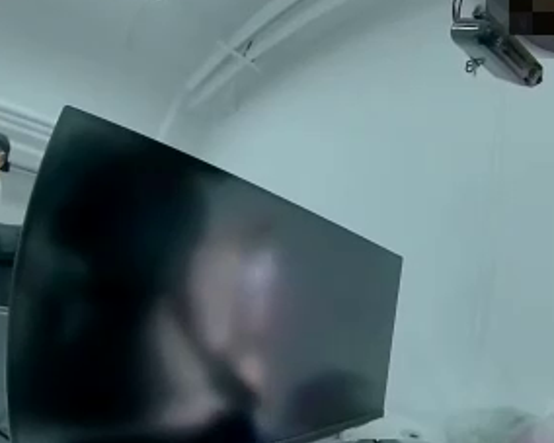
- How far is the point at (352, 116) located from the point at (137, 69), in cm? Use a full sentence.
- The Euclidean distance from the point at (352, 116) to the point at (137, 69) measures 239 cm.
- Give an estimate of the distance between the point at (215, 80) and the point at (276, 389). (in cm) Use a full sentence.
- As the crow flies, the point at (215, 80) to the point at (276, 389) is 296 cm.
- The point at (276, 389) is it farther from camera than the point at (553, 291)? True or false?
- False
- Which of these is closer to the viewer: the point at (137, 69) or the point at (371, 121)? Use a full sentence.
- Comparing the point at (137, 69) with the point at (371, 121), the nearer to the camera is the point at (371, 121).
- Where along the depth axis is the point at (264, 43), counting from the camera, in cm? Use a full sentence.
- The range from the camera to the point at (264, 43) is 227 cm.
